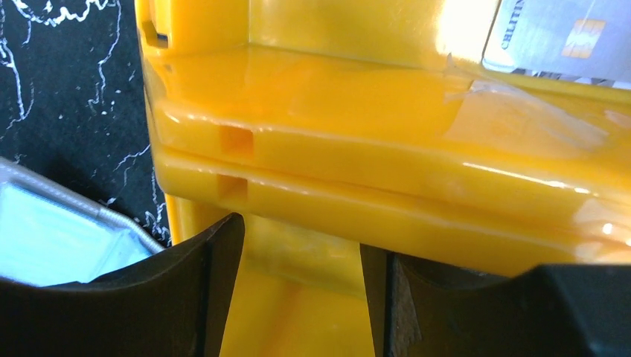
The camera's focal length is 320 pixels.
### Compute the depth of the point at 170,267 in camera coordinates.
It's about 8.2 cm away.

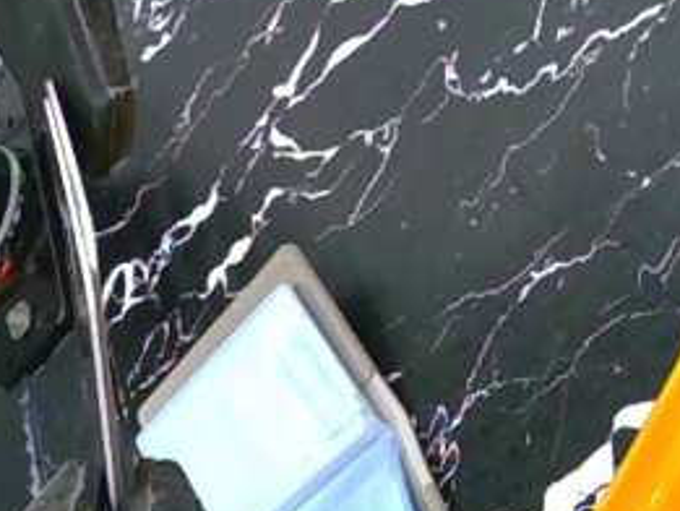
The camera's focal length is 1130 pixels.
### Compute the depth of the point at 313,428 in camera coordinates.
It's about 38.0 cm away.

